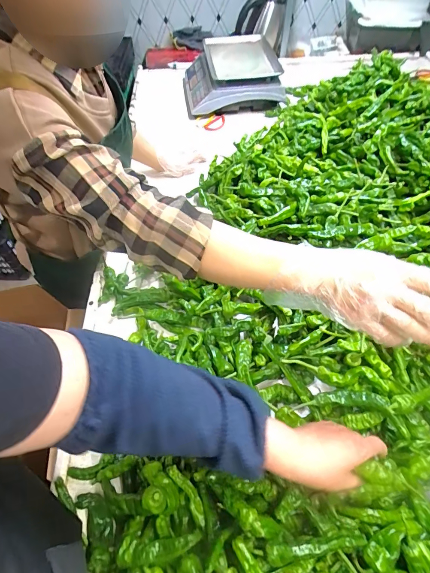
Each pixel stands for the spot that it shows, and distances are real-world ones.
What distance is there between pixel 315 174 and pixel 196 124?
20.40 inches

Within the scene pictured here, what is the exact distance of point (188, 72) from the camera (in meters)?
1.215

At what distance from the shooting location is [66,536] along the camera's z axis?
375 millimetres

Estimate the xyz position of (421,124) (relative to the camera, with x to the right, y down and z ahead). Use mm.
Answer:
(517, -408, 834)

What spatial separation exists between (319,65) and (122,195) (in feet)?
4.329

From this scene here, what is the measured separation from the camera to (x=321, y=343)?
1.876ft

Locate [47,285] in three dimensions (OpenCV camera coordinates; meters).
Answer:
(-0.402, -0.002, 0.799)

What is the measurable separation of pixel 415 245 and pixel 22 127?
66.5cm

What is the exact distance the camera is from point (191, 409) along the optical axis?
1.099 feet

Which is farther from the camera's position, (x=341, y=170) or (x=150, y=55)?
(x=150, y=55)

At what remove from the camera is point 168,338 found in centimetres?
63.3

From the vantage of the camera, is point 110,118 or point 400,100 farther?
point 400,100

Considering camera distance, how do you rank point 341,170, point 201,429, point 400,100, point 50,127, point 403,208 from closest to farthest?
point 201,429, point 50,127, point 403,208, point 341,170, point 400,100

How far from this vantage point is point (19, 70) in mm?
425

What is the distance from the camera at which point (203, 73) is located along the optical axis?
1160 millimetres

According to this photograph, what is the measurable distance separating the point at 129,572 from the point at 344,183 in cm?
78.6

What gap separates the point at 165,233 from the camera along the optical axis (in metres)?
0.392

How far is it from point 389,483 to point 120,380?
38.6 centimetres

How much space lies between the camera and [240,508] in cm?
38.0

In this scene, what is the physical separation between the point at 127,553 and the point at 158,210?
1.360ft

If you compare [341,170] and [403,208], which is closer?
[403,208]

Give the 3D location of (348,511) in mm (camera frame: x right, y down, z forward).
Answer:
(177, 298, 440)

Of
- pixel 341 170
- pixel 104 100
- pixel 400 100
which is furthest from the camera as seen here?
pixel 400 100
